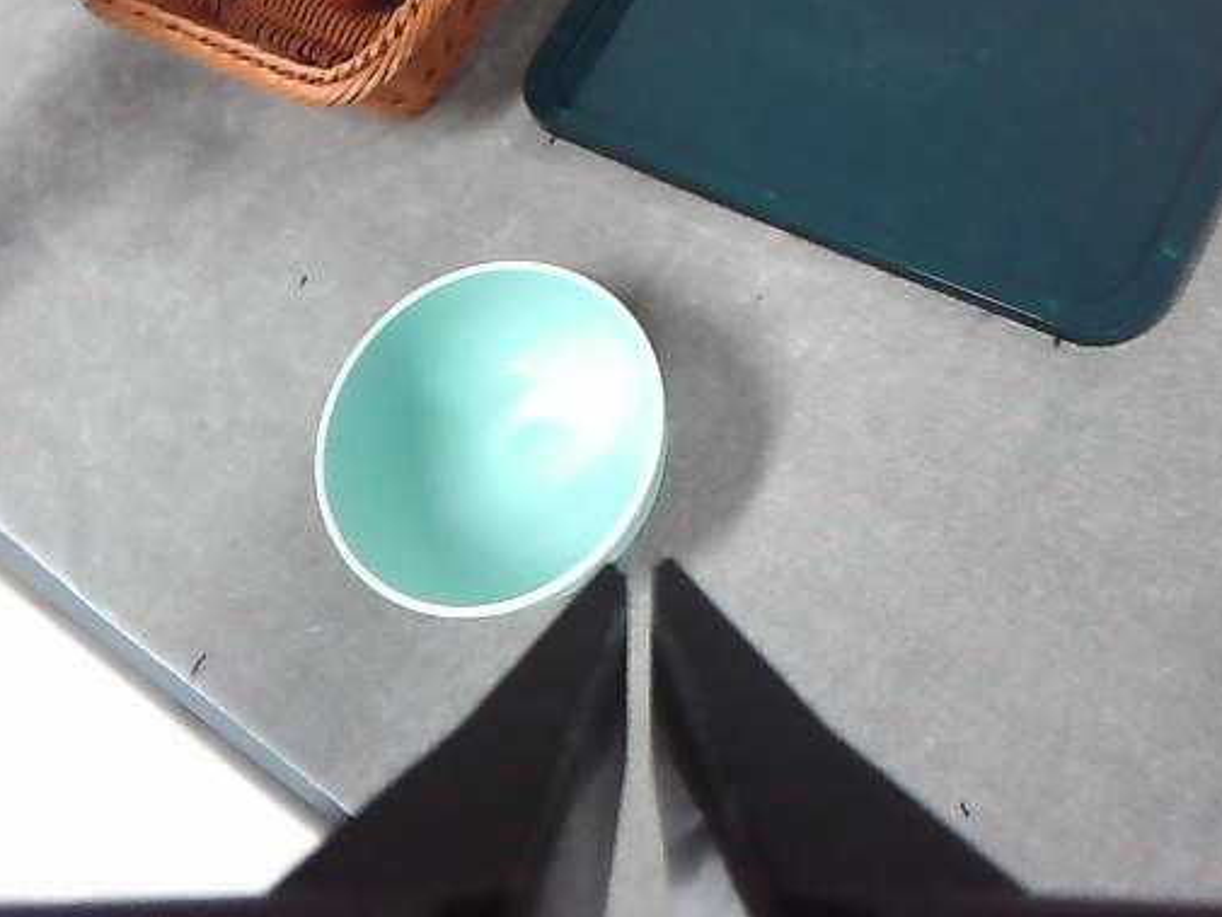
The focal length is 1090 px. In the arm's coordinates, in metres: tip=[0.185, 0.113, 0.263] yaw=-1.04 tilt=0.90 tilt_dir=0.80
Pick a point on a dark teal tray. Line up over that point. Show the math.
Dark teal tray: at (993, 95)
Going straight down, the gripper lands at: (888, 792)
Offset right in the image ≈ 0.064 m
Offset up in the image ≈ 0.236 m
Image right, in the arm's axes = (cos(yaw), sin(yaw)) = (cos(-1.04), sin(-1.04)) = (0.506, -0.862)
Image up, in the arm's axes = (-sin(yaw), cos(yaw)) = (0.862, 0.506)
Move = offset right × image right + offset up × image up = 0.064 × (0.506, -0.862) + 0.236 × (0.862, 0.506) = (0.236, 0.064) m
Target = tip + move = (0.185, 0.113) + (0.236, 0.064) = (0.421, 0.177) m
Distance to move = √(0.236² + 0.064²) = 0.245 m
Lined up to begin with (within 0.02 m)? 0.245 ≥ 0.02, so no
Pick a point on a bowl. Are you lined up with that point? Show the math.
Bowl: at (494, 434)
Going straight down, the gripper lands at: (888, 792)
Offset right in the image ≈ -0.128 m
Offset up in the image ≈ 0.123 m
Image right, in the arm's axes = (cos(yaw), sin(yaw)) = (cos(-1.04), sin(-1.04)) = (0.506, -0.862)
Image up, in the arm's axes = (-sin(yaw), cos(yaw)) = (0.862, 0.506)
Move = offset right × image right + offset up × image up = -0.128 × (0.506, -0.862) + 0.123 × (0.862, 0.506) = (0.041, 0.173) m
Target = tip + move = (0.185, 0.113) + (0.041, 0.173) = (0.226, 0.286) m
Distance to move = √(0.041² + 0.173²) = 0.178 m
Lined up (within 0.02 m)? 0.178 ≥ 0.02, so no
